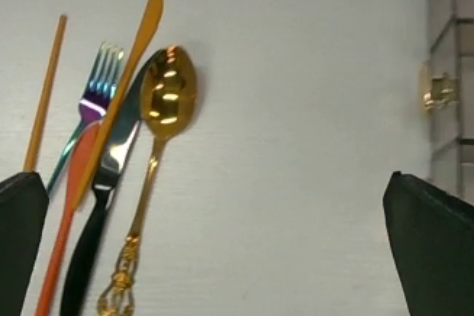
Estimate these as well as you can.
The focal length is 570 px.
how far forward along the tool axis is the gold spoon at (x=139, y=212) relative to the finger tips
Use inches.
Around 5.1 inches
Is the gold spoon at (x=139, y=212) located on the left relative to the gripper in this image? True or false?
True
